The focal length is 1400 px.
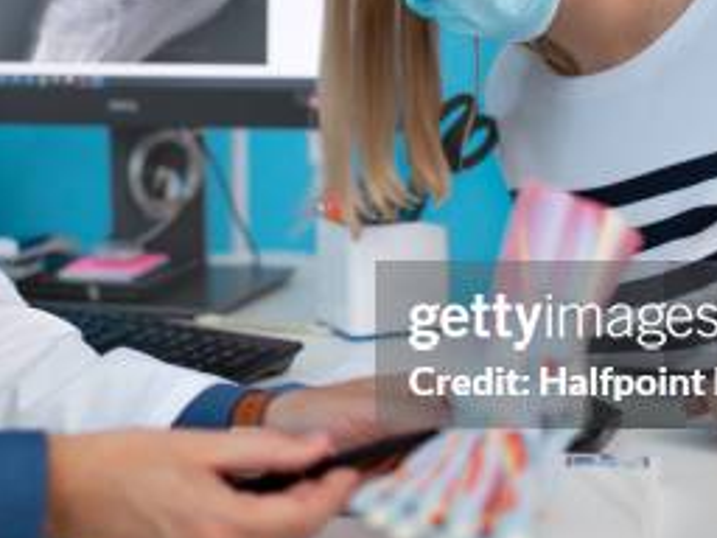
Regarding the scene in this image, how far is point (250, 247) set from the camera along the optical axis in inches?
79.8

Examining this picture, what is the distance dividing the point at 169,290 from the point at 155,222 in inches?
7.0

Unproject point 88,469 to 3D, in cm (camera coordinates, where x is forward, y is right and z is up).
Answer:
(80, -15, -11)

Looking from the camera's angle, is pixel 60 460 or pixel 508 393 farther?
pixel 508 393

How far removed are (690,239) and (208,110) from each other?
617 millimetres

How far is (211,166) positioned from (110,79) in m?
0.47

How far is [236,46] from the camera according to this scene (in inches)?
69.5

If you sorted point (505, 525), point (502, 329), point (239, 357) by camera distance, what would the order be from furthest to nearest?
point (239, 357)
point (502, 329)
point (505, 525)

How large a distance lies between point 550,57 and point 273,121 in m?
0.35

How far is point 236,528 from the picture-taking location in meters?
0.78

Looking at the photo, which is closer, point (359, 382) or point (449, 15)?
point (359, 382)

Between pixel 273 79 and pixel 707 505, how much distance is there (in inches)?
35.9

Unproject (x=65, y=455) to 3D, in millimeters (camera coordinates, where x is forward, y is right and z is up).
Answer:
(794, -166, -106)

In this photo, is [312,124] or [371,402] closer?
[371,402]

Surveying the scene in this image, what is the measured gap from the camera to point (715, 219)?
58.2 inches

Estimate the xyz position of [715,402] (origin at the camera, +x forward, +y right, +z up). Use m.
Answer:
(1.20, 0.29, -0.11)

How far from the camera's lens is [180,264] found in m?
1.89

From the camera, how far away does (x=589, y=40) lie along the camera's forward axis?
1580mm

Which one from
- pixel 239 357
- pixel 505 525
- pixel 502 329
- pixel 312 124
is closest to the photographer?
pixel 505 525

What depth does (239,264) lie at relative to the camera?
202 cm

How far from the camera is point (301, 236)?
229 cm

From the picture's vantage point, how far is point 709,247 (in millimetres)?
1477

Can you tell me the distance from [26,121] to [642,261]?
31.7 inches
